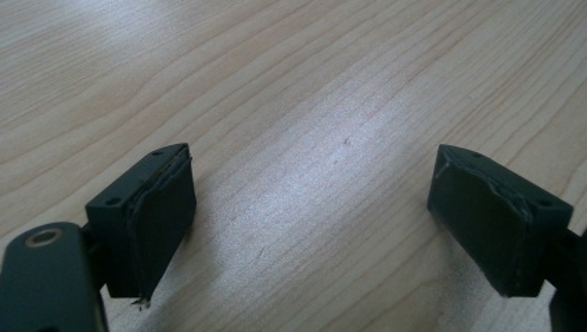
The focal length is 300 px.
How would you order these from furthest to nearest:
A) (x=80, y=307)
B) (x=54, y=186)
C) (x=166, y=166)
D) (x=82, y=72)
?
1. (x=82, y=72)
2. (x=54, y=186)
3. (x=166, y=166)
4. (x=80, y=307)

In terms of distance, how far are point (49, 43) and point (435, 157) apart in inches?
6.73

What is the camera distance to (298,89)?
12.5cm

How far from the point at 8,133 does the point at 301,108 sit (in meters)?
0.11

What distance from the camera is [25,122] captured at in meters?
0.12

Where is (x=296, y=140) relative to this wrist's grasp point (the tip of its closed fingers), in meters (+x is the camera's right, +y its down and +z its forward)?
(-0.009, -0.012, 0.003)

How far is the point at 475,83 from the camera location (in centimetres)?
12.8

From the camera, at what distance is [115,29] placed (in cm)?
13.6

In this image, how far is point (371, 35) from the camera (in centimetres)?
13.8

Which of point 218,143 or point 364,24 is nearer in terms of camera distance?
point 218,143

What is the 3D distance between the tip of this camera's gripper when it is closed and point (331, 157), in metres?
0.007

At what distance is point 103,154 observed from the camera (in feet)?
0.36

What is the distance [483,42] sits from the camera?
0.14 m

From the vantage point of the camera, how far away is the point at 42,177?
106 mm

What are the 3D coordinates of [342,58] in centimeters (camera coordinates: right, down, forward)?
(2.2, -4.7, 13.2)

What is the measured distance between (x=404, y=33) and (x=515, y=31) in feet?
0.18

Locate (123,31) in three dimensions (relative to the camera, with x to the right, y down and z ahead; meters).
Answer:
(-0.078, -0.062, 0.136)

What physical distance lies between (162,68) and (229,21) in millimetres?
39

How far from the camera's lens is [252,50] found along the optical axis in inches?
5.23

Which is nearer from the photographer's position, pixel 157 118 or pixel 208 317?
pixel 208 317

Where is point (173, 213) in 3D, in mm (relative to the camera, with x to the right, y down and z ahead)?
(-32, 13, 80)

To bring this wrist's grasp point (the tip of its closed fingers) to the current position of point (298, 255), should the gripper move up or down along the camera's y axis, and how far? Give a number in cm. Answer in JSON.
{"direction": "down", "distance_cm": 2.7}

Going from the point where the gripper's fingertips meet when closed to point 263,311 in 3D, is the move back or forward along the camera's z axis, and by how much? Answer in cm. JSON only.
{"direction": "back", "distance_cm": 2.1}

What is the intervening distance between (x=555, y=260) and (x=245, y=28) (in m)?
0.14

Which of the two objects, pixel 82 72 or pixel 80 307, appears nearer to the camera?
pixel 80 307

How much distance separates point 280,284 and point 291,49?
0.10 metres

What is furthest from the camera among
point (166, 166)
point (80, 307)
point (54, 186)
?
point (54, 186)
